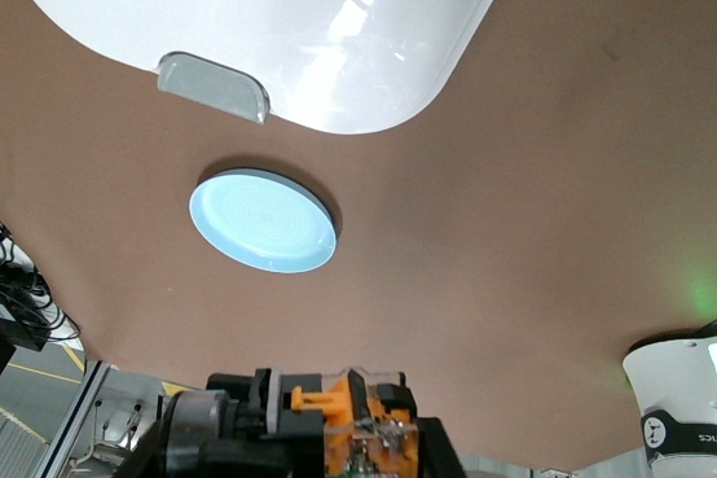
Operator: Up or down from the gripper's aim in the wrist cam: how far to the box near (303, 31), in centimeters?
Robot: up by 16.0
Operator: how far away is the box near (303, 31) from the camera in this shot
Use centimeters. Digits only.
Robot: 25.2
